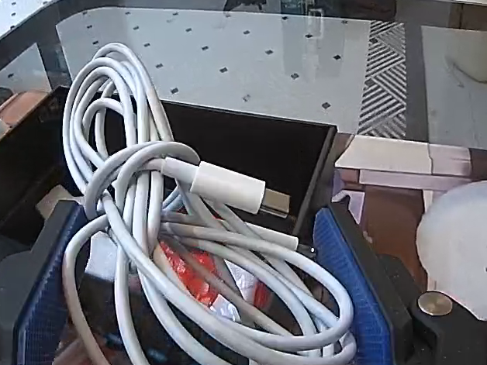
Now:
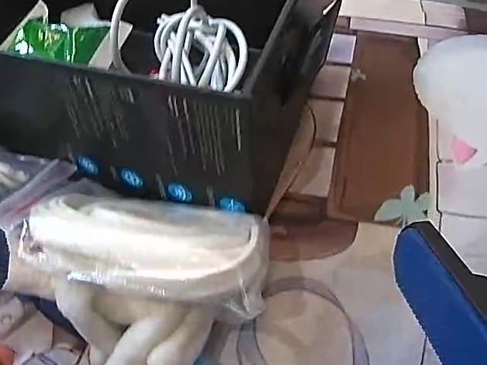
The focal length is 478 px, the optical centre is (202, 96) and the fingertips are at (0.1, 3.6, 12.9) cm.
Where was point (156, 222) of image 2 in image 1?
out of view
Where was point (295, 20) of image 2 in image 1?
[311, 209]
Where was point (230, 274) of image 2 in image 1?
out of view
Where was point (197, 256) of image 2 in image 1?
out of view
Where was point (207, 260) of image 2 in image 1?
out of view
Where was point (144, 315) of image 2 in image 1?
out of view
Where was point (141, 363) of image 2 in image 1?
out of view
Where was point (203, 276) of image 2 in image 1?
out of view
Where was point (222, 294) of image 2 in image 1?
out of view
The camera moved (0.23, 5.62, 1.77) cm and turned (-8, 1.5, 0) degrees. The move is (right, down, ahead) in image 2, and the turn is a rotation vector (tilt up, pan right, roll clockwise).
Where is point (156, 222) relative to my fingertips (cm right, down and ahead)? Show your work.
Same point in image 1: out of view, so can't triangulate
Estimated depth: about 14.6 cm
Right of the camera: about -1.5 cm
Down from the camera: about 4.0 cm
From the fingertips = (right, down, depth) - fingertips = (-1.5, 4.0, 14.6) - (0.1, 3.6, 12.9) = (-1.6, 0.4, 1.7) cm
Between the fingers? no
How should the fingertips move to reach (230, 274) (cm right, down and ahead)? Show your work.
Same point in image 1: out of view, so can't triangulate
Estimated depth: about 12.4 cm
Right of the camera: about 0.8 cm
Down from the camera: about 4.9 cm
From the fingertips = (right, down, depth) - fingertips = (0.8, 4.9, 12.4) - (0.1, 3.6, 12.9) = (0.7, 1.3, -0.5) cm
Between the fingers? maybe
